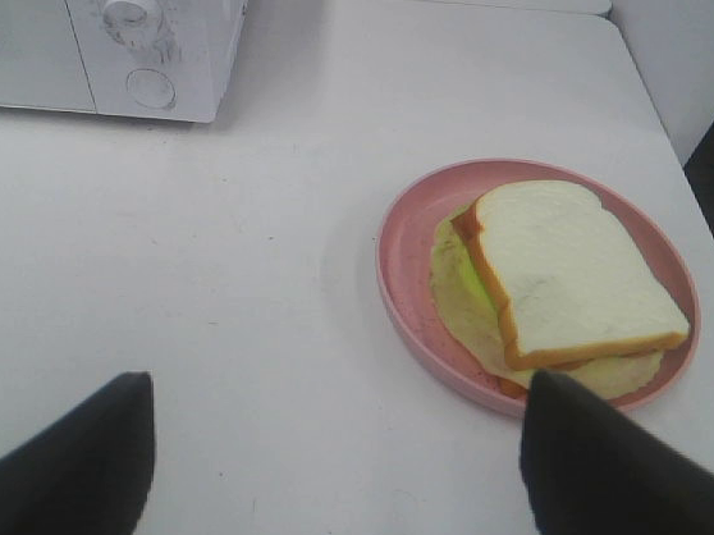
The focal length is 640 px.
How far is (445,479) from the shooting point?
0.367 meters

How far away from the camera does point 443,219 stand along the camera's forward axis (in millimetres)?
473

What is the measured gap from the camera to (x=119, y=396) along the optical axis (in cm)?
10.2

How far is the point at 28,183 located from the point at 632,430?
0.479 metres

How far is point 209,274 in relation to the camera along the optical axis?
0.437 meters

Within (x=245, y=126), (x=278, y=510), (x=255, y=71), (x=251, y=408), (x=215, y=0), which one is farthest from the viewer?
(x=255, y=71)

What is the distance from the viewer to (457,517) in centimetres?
35.5

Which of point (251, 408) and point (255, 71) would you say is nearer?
point (251, 408)

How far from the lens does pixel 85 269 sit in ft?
1.409

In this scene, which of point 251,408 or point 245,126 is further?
point 245,126

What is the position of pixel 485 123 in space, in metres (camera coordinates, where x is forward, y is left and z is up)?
(0.566, -0.113, 0.127)

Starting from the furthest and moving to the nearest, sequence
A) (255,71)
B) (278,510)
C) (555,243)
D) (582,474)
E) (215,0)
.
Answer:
(255,71), (215,0), (555,243), (278,510), (582,474)

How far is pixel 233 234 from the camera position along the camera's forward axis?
0.460 m

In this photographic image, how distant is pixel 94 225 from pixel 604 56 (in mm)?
512

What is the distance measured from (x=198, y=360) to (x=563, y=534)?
1.045ft

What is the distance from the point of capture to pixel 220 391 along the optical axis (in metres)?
0.385

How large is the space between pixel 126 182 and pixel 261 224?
0.366 feet

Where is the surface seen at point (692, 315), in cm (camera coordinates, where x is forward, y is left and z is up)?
(41.2, -21.1, -3.0)

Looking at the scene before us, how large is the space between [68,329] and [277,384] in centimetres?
13.7

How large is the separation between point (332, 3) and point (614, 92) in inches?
11.67

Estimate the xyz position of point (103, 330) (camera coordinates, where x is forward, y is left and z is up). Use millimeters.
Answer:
(402, 160, -40)

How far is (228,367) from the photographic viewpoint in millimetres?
395

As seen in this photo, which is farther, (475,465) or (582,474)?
(475,465)
